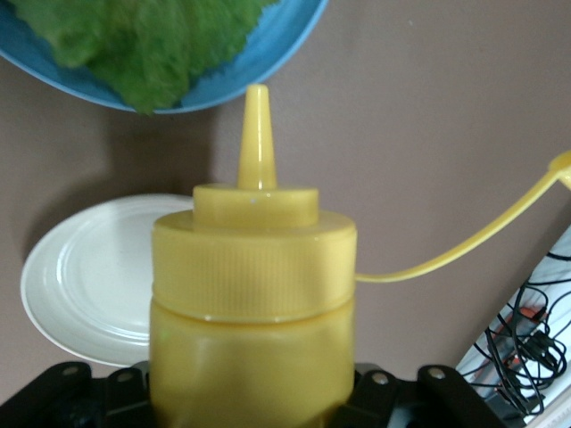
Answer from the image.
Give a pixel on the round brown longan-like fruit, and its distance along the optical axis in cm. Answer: I'd need a view that shows the round brown longan-like fruit, and this one doesn't.
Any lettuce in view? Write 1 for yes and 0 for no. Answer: 1
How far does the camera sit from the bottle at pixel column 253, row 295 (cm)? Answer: Along the camera's viewing axis, the bottle at pixel column 253, row 295 is 8cm out.
